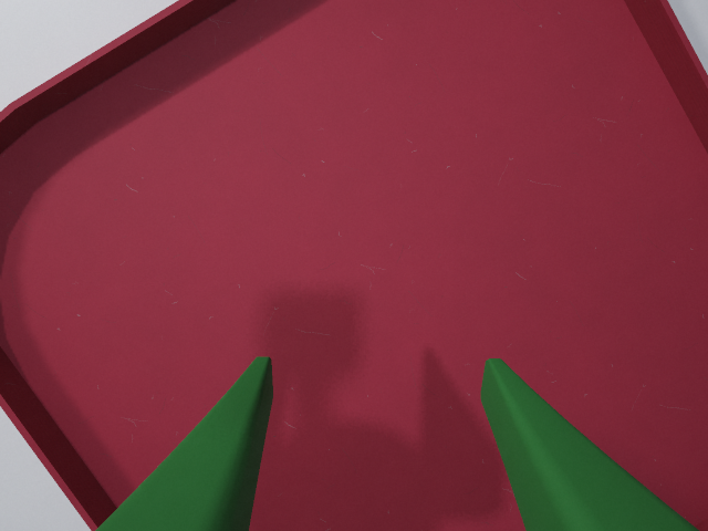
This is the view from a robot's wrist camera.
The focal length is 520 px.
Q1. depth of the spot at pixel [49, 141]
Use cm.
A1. 21.2 cm

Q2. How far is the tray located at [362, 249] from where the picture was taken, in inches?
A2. 8.8 in

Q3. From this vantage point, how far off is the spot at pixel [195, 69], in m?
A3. 0.214 m

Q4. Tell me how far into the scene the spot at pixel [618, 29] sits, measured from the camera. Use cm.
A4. 22.6 cm

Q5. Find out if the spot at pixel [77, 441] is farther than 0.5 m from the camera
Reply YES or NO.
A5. NO

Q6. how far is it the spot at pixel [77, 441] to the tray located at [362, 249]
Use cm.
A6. 14.5 cm

